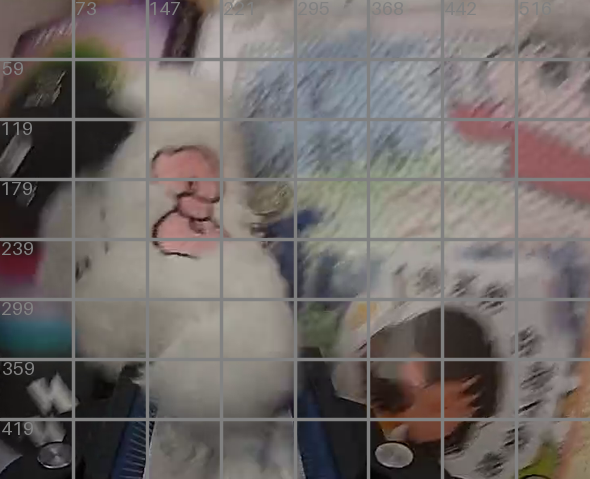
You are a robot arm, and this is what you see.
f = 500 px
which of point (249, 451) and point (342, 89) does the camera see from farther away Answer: Point (342, 89)
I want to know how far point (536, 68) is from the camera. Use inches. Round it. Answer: Around 5 inches
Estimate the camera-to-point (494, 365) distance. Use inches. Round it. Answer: Around 4 inches
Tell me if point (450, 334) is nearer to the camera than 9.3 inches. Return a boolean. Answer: True
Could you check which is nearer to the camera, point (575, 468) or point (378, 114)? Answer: Point (575, 468)
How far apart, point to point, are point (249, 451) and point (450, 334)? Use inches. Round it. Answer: Around 2 inches
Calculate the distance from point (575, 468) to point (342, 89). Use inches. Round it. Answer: Around 5 inches
